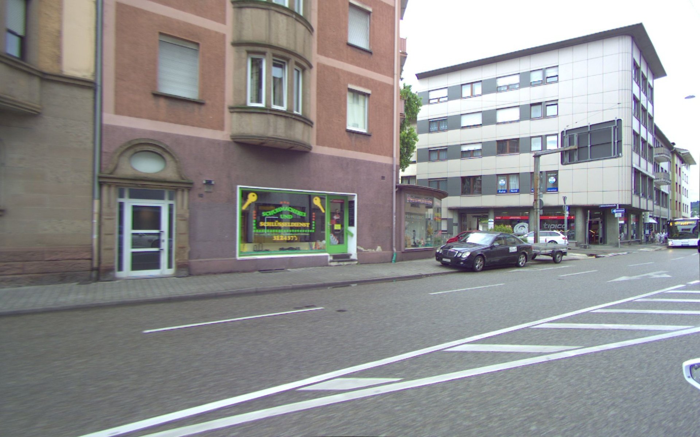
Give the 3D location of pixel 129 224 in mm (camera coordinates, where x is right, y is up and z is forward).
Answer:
(-6225, -105, 10027)

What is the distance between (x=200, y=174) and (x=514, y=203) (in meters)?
30.9

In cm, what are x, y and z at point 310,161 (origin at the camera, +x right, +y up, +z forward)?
(-151, 207, 1292)

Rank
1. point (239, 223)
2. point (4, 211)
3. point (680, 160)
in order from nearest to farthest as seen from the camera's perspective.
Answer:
point (4, 211) → point (239, 223) → point (680, 160)

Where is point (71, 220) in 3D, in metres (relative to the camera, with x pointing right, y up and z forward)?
(-7.10, 0.02, 9.07)

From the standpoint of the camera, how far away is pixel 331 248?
14051 mm

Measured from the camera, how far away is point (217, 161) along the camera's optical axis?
36.2ft

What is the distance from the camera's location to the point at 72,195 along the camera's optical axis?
9094 millimetres

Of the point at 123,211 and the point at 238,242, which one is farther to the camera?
the point at 238,242

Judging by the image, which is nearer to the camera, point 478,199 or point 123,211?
point 123,211

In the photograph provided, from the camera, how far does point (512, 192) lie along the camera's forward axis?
34.9m

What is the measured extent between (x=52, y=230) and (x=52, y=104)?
9.83ft

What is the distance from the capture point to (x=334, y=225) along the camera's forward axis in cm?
1417

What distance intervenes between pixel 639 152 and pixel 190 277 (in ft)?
140

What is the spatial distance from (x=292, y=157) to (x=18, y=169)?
710 centimetres

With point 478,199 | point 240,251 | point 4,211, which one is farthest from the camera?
point 478,199

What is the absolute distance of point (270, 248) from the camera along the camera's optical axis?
12263 mm

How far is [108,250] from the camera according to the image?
9451 mm

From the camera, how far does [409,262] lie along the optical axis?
14.7 meters

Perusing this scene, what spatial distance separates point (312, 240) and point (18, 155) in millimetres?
9948

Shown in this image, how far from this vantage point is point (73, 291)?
7.98 m

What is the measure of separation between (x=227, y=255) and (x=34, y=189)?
487 cm

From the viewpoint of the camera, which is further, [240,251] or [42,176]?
[240,251]
